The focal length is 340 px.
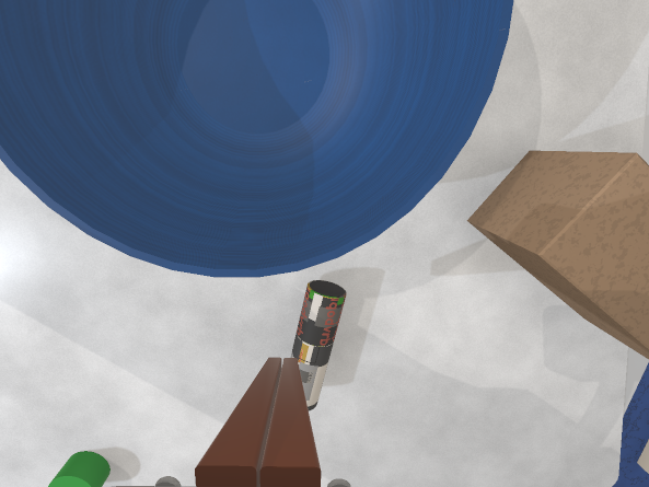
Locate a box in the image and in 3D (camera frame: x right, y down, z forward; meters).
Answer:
(591, 239), at (0.095, -0.002, 0.123)

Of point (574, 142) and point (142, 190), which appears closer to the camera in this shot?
point (142, 190)

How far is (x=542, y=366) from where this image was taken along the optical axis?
8.22 inches

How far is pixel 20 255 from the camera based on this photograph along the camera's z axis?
177 millimetres

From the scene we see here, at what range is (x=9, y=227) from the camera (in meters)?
0.17

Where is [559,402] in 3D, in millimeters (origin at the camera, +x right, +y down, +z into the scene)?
(148, 100, 217)

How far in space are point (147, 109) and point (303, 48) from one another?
0.07m

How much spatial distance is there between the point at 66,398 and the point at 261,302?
133 millimetres

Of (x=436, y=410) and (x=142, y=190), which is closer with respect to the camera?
(x=142, y=190)

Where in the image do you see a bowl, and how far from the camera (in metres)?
[233, 107], 0.158 metres

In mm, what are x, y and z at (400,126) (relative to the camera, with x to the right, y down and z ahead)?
(30, -47, 137)

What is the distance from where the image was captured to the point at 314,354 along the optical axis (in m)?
0.18

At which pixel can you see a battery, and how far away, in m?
(316, 335), 0.173 m

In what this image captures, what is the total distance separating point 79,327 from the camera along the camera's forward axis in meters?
0.19

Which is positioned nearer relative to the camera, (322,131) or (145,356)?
(322,131)

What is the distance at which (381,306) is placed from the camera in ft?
0.64

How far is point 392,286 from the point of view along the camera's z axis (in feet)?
0.62

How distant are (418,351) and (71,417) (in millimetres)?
213

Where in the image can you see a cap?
(79, 474)

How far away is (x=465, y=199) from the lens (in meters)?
0.18

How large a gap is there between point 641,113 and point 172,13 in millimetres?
226
